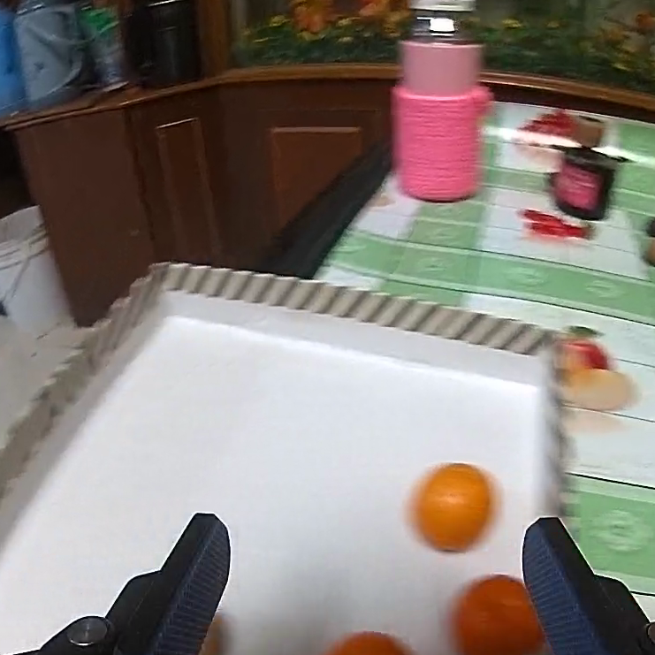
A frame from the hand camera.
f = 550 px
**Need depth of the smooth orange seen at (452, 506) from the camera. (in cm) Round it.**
Around 20 centimeters.

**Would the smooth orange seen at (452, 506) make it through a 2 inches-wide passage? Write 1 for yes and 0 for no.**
1

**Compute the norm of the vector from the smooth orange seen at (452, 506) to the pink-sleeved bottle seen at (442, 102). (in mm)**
I'd say 348 millimeters.

